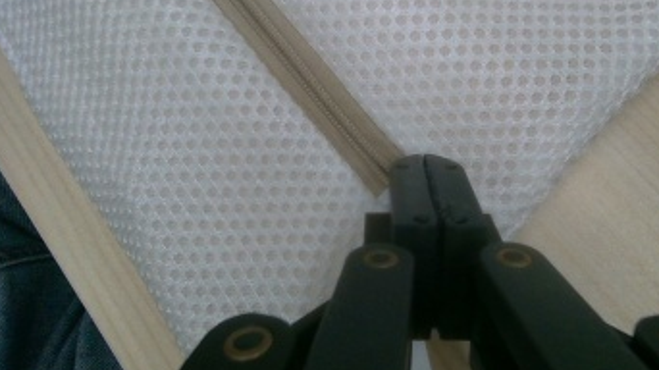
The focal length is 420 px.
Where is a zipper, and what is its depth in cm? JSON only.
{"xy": [299, 68], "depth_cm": 11.9}
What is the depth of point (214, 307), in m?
0.10
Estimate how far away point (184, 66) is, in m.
0.12
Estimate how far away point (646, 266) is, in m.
0.10
